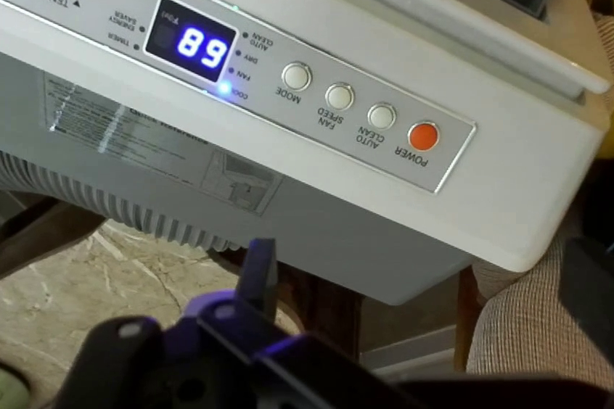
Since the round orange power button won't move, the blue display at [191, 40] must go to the right in the image to meet it.
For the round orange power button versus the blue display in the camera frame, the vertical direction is down.
